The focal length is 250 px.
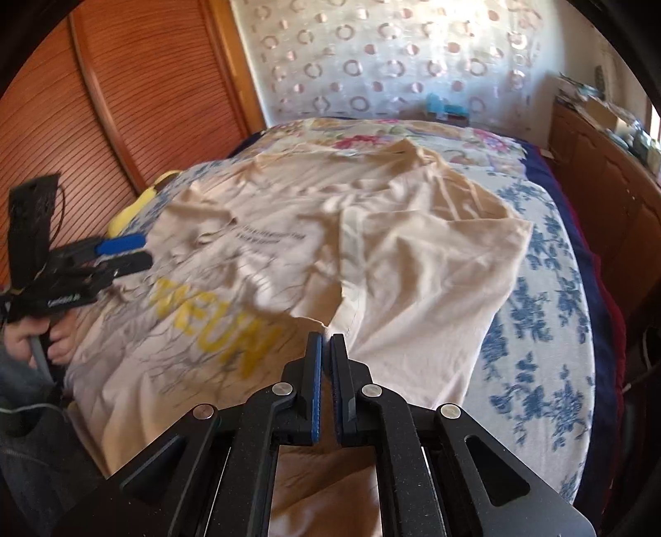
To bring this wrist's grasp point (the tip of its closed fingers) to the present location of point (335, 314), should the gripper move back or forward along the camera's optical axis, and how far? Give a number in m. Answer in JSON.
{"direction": "forward", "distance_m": 0.035}

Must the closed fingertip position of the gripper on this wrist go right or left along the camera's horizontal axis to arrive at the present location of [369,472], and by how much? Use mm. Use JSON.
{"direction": "right", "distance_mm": 21}

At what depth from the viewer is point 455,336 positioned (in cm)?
14.1

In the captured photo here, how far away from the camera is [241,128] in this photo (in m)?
1.183

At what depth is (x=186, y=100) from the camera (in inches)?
32.15

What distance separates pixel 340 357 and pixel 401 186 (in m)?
0.211

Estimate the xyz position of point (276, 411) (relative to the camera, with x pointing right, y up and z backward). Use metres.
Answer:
(-0.015, -0.042, -0.070)

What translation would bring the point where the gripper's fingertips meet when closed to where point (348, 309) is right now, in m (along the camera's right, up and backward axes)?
(0.015, 0.013, -0.039)

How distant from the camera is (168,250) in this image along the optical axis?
279mm

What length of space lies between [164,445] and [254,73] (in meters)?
2.504

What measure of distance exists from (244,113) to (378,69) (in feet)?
3.490

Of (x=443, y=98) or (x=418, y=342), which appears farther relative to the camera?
(x=443, y=98)

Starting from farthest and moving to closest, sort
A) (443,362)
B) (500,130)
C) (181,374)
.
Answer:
1. (500,130)
2. (181,374)
3. (443,362)

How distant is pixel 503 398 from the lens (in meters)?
0.116

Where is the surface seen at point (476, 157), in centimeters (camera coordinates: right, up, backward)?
(61.9, 47.1, -81.4)

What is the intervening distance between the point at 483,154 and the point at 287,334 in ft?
3.581

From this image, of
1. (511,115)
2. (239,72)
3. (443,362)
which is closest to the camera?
(443,362)

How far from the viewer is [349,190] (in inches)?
10.68

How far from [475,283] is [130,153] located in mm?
1079

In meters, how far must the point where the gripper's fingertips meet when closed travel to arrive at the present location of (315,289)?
0.068

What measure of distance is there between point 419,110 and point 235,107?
132.1 centimetres

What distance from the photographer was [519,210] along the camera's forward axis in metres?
0.212

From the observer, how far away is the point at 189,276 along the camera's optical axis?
23.3 centimetres

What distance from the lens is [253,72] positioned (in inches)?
65.42

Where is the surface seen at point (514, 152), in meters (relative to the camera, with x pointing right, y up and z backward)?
(0.869, 0.553, -0.814)

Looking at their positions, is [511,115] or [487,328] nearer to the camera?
[487,328]

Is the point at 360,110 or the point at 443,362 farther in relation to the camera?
the point at 360,110
